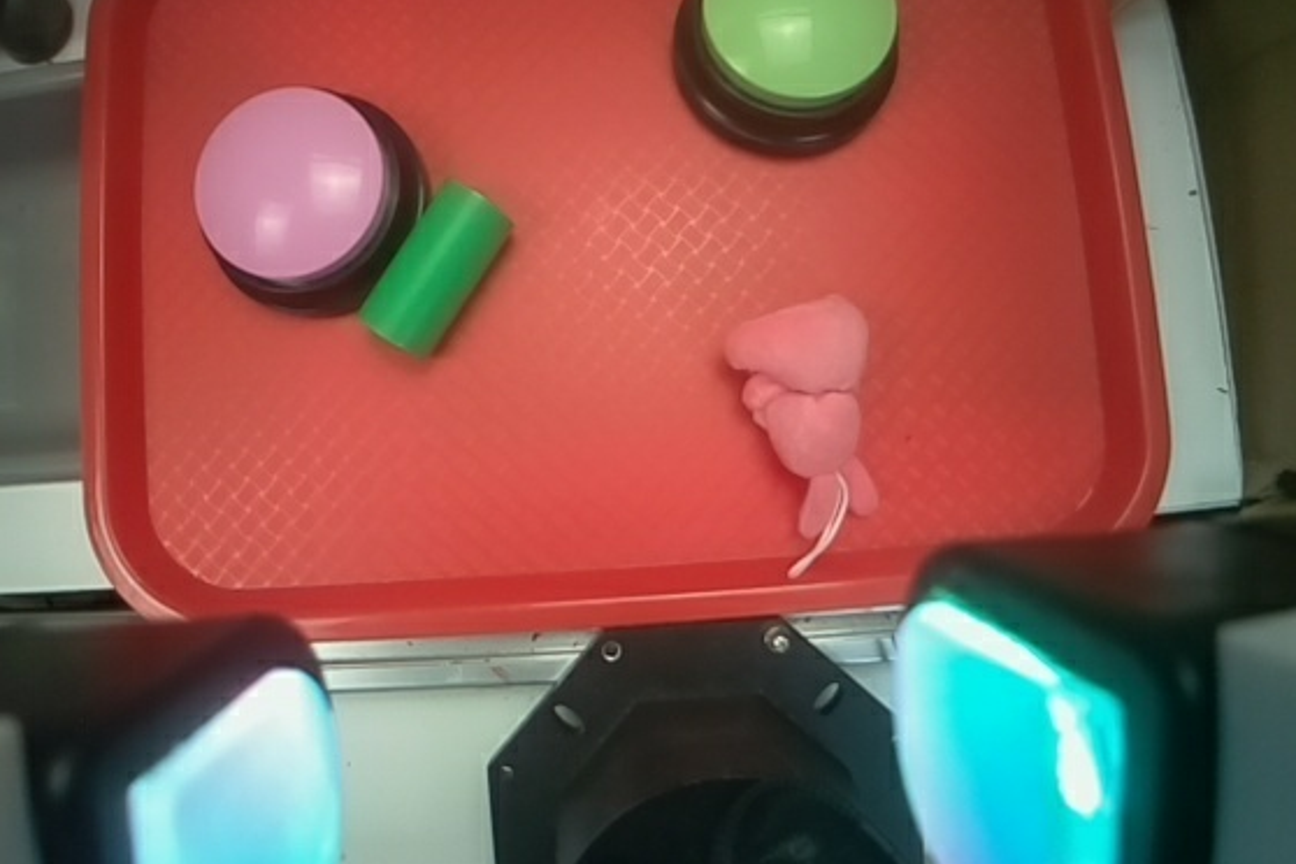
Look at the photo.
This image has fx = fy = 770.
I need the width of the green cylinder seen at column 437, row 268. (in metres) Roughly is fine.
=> Roughly 0.03 metres.
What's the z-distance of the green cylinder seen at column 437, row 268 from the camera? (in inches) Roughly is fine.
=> 11 inches, roughly.
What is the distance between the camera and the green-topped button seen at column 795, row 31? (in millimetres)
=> 273 millimetres.
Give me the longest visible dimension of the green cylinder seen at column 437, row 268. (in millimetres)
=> Roughly 62 millimetres at its longest.
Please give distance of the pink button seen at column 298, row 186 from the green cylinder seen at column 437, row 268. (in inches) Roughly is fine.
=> ~2 inches
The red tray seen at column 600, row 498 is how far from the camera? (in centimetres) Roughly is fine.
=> About 29 centimetres.
